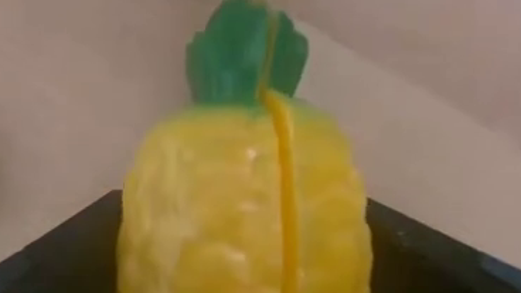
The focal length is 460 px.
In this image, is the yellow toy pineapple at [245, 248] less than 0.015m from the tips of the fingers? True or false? false
